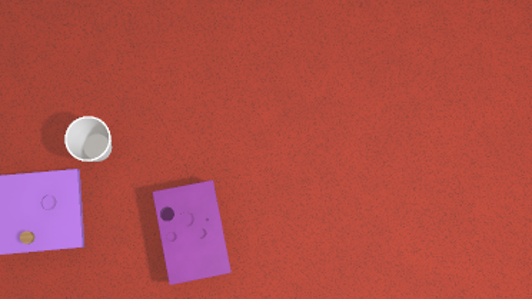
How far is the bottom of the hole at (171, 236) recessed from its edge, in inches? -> about 0.3in
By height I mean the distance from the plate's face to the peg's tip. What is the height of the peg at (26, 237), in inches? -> about 0.6in
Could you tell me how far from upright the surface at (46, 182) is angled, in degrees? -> about 90°
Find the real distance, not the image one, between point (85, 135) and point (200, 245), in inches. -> about 12.1in
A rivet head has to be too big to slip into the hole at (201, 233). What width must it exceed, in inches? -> about 0.7in
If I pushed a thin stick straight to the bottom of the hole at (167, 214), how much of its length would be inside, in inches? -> about 1.7in
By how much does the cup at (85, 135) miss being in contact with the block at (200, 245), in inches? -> about 4.2in
